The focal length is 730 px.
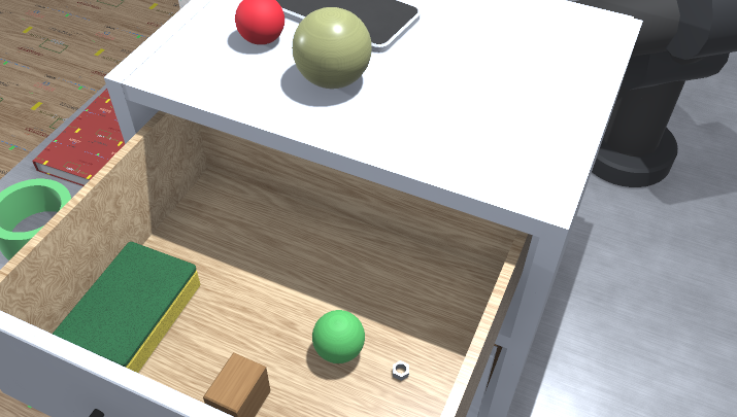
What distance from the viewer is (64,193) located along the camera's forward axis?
2.925ft

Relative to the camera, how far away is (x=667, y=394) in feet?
2.535

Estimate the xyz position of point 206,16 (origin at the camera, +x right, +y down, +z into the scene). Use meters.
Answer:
(-0.149, -0.176, 0.669)

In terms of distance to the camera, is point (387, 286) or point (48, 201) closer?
point (387, 286)

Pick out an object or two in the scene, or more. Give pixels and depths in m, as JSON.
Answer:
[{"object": "sponge", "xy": [131, 306], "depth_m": 0.598}, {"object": "ball", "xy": [338, 337], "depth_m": 0.569}]

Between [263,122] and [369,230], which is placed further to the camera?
[369,230]

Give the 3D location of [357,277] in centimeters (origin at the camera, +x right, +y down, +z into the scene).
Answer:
(-1.0, 6.2, 65.6)

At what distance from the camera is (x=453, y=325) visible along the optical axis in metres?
0.623

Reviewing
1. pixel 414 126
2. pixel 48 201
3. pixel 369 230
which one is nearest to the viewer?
pixel 414 126

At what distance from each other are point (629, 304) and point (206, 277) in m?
0.492

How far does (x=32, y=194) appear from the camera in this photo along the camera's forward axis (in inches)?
35.78

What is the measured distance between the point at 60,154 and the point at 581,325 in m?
0.703

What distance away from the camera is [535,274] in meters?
0.548

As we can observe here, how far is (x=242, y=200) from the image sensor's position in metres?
0.717

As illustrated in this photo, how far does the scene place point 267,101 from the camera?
590 millimetres

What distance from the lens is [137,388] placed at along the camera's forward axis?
1.441 ft

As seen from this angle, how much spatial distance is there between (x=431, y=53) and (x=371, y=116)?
100 mm

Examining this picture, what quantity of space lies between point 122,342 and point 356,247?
22.1 cm
